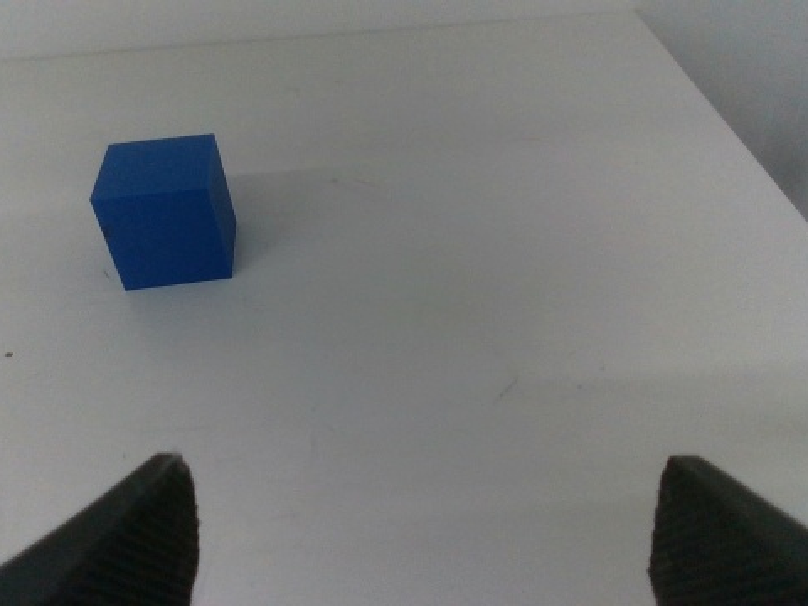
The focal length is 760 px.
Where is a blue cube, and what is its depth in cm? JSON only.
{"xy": [160, 194], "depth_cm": 33.7}
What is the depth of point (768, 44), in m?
0.613
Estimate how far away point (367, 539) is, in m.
0.259
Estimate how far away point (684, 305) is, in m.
0.337
